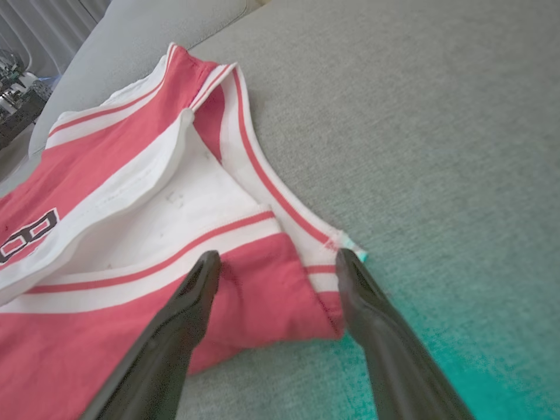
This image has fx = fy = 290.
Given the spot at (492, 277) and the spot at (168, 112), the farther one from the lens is the spot at (168, 112).
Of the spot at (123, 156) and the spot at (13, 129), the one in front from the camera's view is the spot at (123, 156).
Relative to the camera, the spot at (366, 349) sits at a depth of 7.7 cm.
